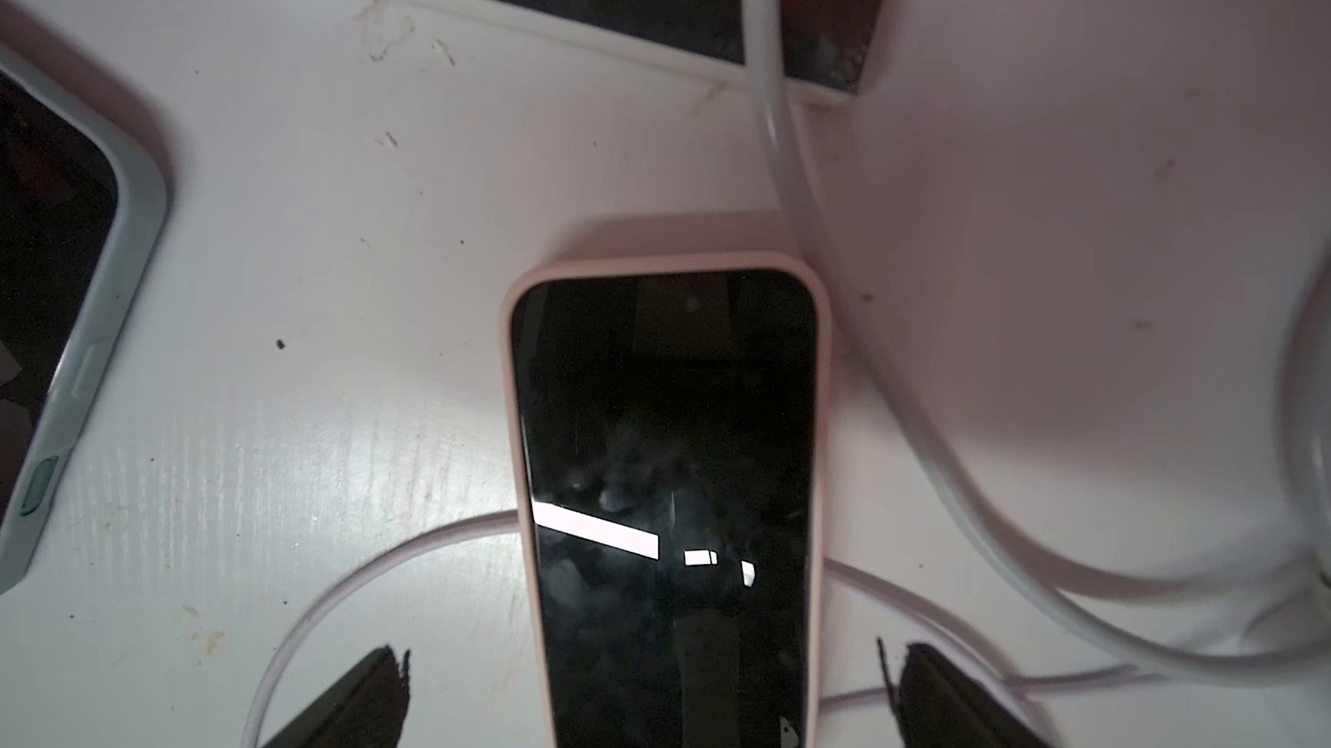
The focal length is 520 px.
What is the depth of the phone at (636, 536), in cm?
13.1
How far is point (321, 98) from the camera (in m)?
0.125
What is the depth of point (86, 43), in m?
0.126
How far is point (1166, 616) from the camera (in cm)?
14.3
